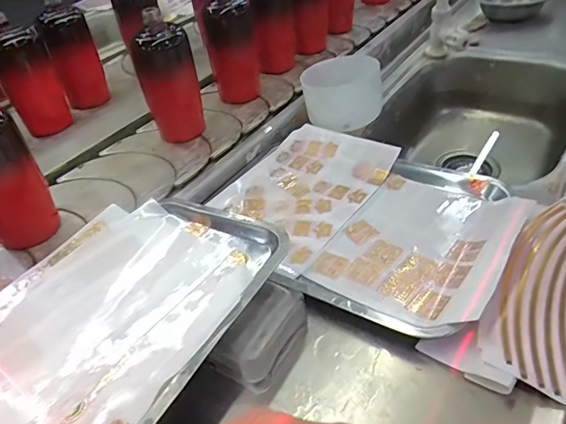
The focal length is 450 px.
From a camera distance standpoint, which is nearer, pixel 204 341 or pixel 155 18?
pixel 204 341

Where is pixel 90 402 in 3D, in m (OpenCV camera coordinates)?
(-0.155, 0.153, 0.364)

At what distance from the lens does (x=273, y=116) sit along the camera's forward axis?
756 millimetres

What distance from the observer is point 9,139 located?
1.639ft

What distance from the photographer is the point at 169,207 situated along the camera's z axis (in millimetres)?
545

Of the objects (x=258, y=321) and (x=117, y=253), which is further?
(x=117, y=253)

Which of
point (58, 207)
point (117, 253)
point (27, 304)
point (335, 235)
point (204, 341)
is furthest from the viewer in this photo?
point (58, 207)

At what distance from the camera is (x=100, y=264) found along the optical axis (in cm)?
48.0

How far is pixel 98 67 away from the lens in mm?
827

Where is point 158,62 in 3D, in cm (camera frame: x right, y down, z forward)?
(-17.7, -21.3, 64.6)

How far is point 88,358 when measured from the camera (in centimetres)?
39.9

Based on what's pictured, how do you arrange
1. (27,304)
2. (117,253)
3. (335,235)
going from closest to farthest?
1. (27,304)
2. (117,253)
3. (335,235)

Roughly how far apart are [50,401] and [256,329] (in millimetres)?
175

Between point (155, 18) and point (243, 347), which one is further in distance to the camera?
point (155, 18)

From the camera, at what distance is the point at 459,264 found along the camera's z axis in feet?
1.57

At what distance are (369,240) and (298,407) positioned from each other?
21.4 cm

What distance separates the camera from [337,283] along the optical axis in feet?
1.61

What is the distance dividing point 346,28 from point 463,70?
28.2 centimetres

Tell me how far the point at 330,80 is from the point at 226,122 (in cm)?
18.4

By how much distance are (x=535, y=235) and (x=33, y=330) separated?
1.743 ft

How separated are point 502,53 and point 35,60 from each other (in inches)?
37.27

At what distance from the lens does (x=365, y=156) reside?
2.132 ft

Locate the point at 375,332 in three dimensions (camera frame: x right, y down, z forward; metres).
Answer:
(0.088, 0.115, 0.431)
